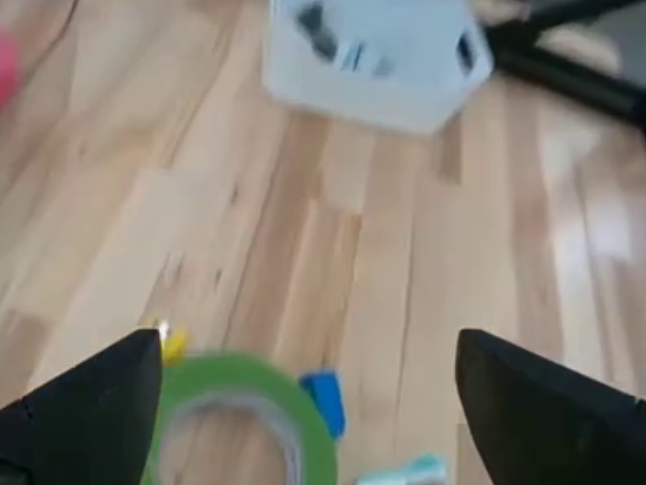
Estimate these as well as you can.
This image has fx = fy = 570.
(1) Tell me if the point at <268, 265> is farther away than the point at <49, 394>. Reply YES or NO.
Solution: YES
(2) What depth does the camera see the point at <189, 30> at? No need to be exact. Tell me briefly.
Solution: About 54 cm from the camera.
(3) i need the depth for the point at <508, 477>
No need to be exact. Answer in a sentence.
Solution: That's 9 cm.
(4) What is the distance between the camera and the point at <118, 160>? No need to be exact. Answer in a sentence.
Solution: It's about 41 cm away.
